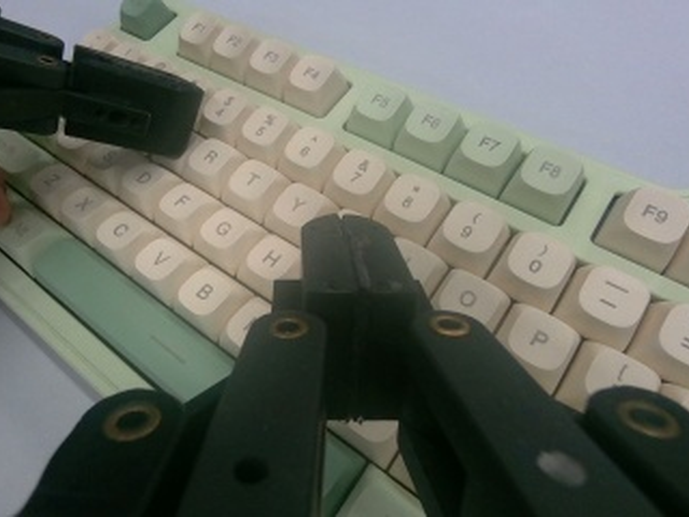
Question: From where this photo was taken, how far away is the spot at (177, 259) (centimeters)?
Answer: 13.5 cm.

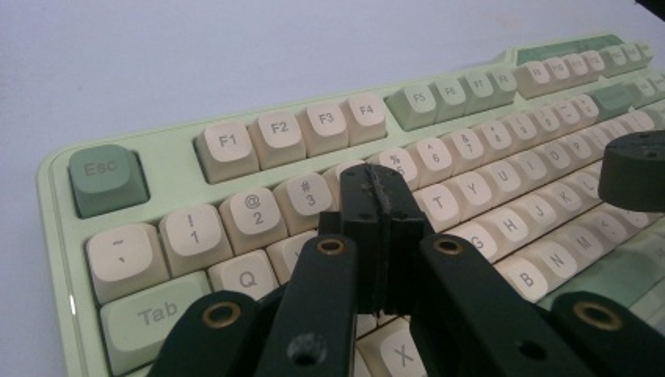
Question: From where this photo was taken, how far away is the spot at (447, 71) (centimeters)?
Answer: 23.5 cm.

